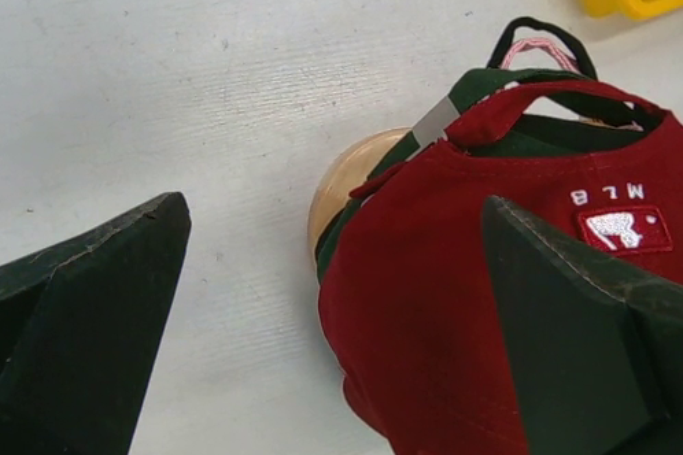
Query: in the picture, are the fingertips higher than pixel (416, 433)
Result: yes
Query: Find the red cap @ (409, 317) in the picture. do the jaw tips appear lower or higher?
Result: higher
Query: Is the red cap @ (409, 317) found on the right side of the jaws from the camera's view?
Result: yes
